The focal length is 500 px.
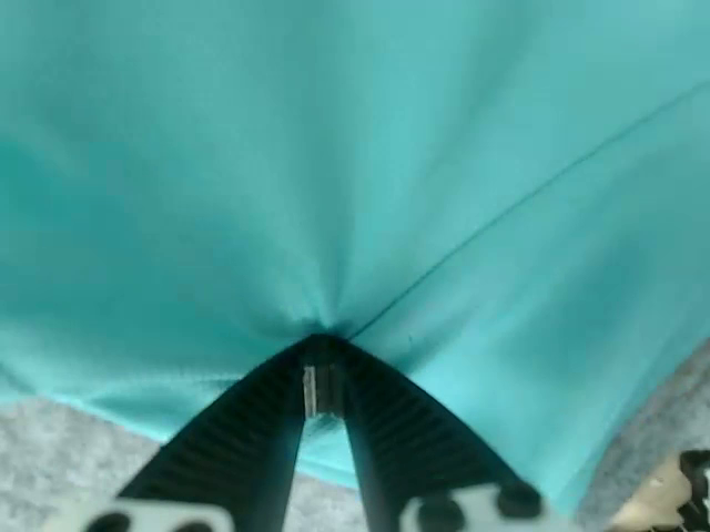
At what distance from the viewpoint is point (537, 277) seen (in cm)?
12.4

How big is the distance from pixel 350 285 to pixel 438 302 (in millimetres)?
23

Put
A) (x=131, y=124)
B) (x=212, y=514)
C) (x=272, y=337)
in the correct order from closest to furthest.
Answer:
1. (x=212, y=514)
2. (x=131, y=124)
3. (x=272, y=337)

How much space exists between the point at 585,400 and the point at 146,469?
0.356 feet

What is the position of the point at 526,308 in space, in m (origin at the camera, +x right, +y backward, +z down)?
(0.043, -0.126, 0.010)

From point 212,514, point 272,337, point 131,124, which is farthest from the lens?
point 272,337

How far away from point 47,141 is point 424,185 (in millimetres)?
75

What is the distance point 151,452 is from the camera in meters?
0.13

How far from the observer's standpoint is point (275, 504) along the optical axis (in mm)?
92

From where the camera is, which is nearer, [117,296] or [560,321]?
[117,296]

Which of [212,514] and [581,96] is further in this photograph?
[581,96]

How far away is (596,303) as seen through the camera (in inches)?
4.98

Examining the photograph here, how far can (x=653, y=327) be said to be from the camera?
0.13 metres

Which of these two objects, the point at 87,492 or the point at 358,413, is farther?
the point at 87,492

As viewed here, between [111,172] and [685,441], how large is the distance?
172mm

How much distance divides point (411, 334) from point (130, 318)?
6.5 centimetres

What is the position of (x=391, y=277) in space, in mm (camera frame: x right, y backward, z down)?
(9, -120, 2)

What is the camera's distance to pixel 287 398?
0.11m

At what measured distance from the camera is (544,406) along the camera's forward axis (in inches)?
5.27

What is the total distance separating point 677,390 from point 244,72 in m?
0.14

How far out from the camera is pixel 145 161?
9.9 centimetres

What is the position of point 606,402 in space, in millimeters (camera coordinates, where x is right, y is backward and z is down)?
(67, -134, 36)

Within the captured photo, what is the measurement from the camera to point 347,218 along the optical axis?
4.41 inches
